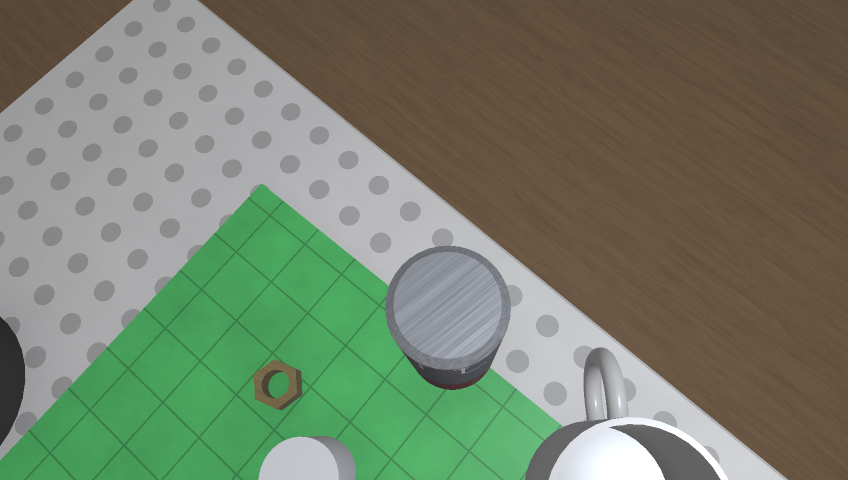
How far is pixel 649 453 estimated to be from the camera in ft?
1.149

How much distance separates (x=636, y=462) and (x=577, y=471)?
0.034 metres

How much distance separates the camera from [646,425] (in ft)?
0.905

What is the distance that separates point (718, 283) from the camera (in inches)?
45.70

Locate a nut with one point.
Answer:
[264,382]

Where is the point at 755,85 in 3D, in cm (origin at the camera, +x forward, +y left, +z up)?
(128.2, -70.0, 32.6)

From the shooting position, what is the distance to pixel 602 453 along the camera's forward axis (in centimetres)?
35.2

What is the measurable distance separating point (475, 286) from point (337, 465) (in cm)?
13.2

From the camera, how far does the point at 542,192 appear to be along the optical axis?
1238 mm

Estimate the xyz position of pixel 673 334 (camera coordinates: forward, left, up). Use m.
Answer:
(1.137, -0.468, -0.177)

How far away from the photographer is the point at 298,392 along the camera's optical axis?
0.367m

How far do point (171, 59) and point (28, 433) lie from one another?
27.6 cm

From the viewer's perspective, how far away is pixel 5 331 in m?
0.390

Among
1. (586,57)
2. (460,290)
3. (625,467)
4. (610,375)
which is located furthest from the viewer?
(586,57)

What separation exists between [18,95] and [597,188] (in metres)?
1.305

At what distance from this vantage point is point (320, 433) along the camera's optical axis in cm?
36.8

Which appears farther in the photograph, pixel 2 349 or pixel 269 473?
pixel 2 349

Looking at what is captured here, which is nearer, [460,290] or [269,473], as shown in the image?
[460,290]
